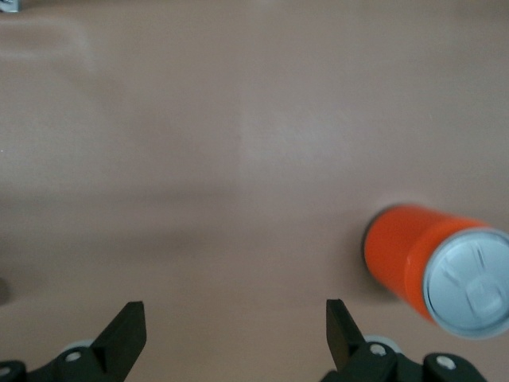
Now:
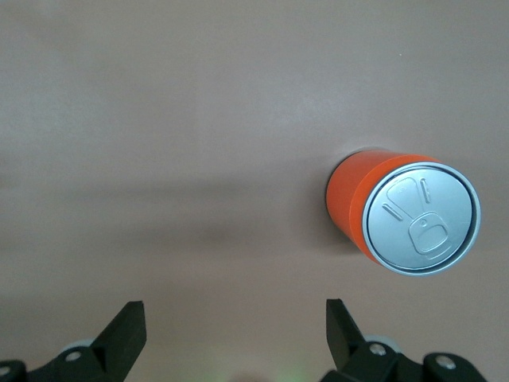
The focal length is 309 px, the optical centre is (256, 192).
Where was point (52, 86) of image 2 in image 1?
[91, 139]
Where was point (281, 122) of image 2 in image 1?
[320, 177]
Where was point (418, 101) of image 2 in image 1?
[447, 158]
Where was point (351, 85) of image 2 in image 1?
[386, 143]
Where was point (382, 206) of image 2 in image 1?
[442, 270]
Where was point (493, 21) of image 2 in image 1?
out of view
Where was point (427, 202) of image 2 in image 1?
[483, 266]
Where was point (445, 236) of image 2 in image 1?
[499, 297]
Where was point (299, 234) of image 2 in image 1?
[336, 285]
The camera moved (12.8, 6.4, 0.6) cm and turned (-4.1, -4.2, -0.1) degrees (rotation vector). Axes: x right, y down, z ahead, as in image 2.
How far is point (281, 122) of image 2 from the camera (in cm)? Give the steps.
Same point in image 1: (320, 177)
Lens distortion: small
Corrected for the turn = (320, 177) rotated by (4.1, 4.2, 0.1) degrees = (345, 154)
Parallax in x = 345 - 281 = 64 px
Pixels from centre = 345 - 256 = 89 px
Depth = (focal length * move right - pixels from centre * move ahead) / parallax = (309 * 12.8 - 89 * 0.6) / 64 = (3955.2 - 53.4) / 64 = 3901.8 / 64 = 61.0 cm
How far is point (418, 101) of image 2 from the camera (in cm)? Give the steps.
Same point in image 1: (447, 158)
Lens distortion: small
Corrected for the turn = (447, 158) rotated by (4.1, 4.2, 0.1) degrees = (482, 133)
Parallax in x = 482 - 418 = 64 px
Pixels from centre = 482 - 256 = 226 px
Depth = (focal length * move right - pixels from centre * move ahead) / parallax = (309 * 12.8 - 226 * 0.6) / 64 = (3955.2 - 135.6) / 64 = 3819.6 / 64 = 59.7 cm
